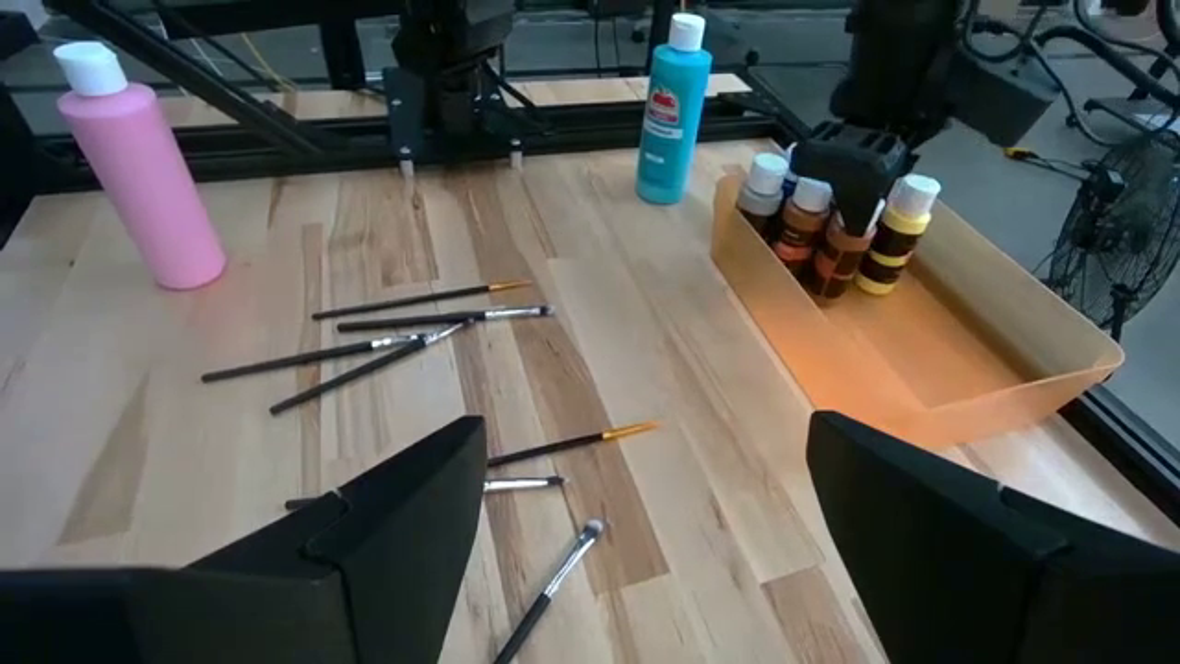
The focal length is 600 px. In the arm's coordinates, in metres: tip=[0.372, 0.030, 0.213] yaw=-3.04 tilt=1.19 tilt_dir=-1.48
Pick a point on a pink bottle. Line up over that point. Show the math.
Pink bottle: pixel (113, 111)
Where the gripper would land: below the image
Gap right in the image ~ -0.299 m
Gap up in the image ~ 0.276 m
Image right, in the arm's axes = (cos(yaw), sin(yaw)) = (cos(-3.04), sin(-3.04)) = (-0.995, -0.101)
Image up, in the arm's axes = (-sin(yaw), cos(yaw)) = (0.101, -0.995)
Move = gap right * image right + gap up * image up = -0.299 * (-0.995, -0.101) + 0.276 * (0.101, -0.995) = (0.325, -0.244) m
Goal = tip + move = (0.372, 0.030) + (0.325, -0.244) = (0.697, -0.214) m
Distance to move = sqrt(0.325**2 + (-0.244)**2) = 0.406 m
Already lined up (within 0.02 m)? 0.406 >= 0.02, so no
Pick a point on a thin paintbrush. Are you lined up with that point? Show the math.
Thin paintbrush: pixel (506, 284)
Where the gripper would land: below the image
Gap right in the image ~ -0.082 m
Gap up in the image ~ 0.305 m
Image right, in the arm's axes = (cos(yaw), sin(yaw)) = (cos(-3.04), sin(-3.04)) = (-0.995, -0.101)
Image up, in the arm's axes = (-sin(yaw), cos(yaw)) = (0.101, -0.995)
Move = gap right * image right + gap up * image up = -0.082 * (-0.995, -0.101) + 0.305 * (0.101, -0.995) = (0.112, -0.295) m
Goal = tip + move = (0.372, 0.030) + (0.112, -0.295) = (0.484, -0.265) m
Distance to move = sqrt(0.112**2 + (-0.295)**2) = 0.316 m
Lined up (within 0.02 m)? 0.316 >= 0.02, so no
